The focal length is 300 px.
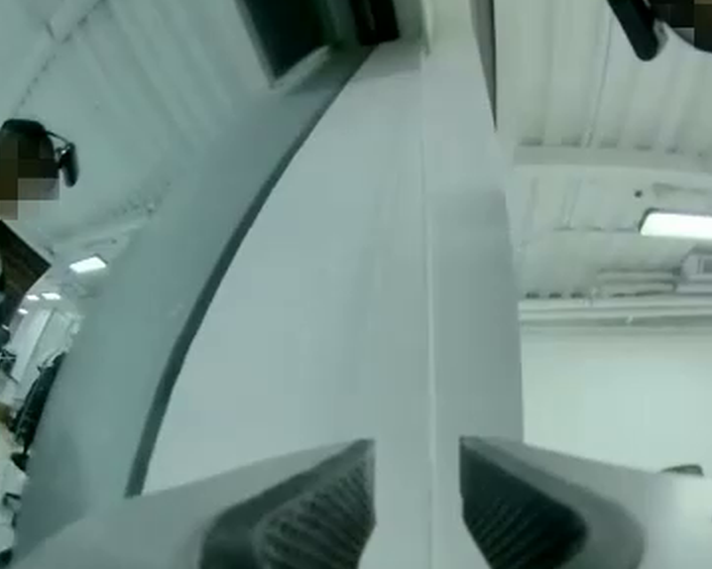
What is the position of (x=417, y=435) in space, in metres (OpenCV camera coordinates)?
(0.042, 0.108, 0.195)

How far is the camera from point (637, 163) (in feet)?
3.779

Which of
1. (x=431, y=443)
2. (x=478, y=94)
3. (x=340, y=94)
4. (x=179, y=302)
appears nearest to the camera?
(x=431, y=443)

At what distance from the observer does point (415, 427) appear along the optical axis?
0.199m

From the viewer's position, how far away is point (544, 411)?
1.970 m

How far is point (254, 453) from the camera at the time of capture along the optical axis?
0.742ft

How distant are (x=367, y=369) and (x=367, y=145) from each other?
36.6cm

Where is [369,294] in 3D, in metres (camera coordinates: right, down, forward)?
(0.013, 0.009, 0.284)

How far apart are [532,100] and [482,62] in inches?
15.92

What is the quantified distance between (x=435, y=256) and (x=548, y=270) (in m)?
2.430

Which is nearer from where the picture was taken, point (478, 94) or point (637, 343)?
point (478, 94)

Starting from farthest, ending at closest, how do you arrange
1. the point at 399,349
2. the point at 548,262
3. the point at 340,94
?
the point at 548,262 > the point at 340,94 > the point at 399,349

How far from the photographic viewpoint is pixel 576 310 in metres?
2.002

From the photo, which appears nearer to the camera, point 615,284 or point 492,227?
point 492,227

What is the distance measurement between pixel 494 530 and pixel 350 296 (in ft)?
0.762

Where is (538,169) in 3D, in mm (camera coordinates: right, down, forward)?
(963, -639, 1374)

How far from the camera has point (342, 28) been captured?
3.094 ft

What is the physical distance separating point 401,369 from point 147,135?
2623 mm

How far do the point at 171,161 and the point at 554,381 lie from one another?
11.624 ft

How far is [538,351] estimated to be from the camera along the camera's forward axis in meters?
2.249

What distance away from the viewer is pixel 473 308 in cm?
24.1

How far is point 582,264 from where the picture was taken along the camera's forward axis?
2.013 m

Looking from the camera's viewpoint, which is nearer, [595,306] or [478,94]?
[478,94]
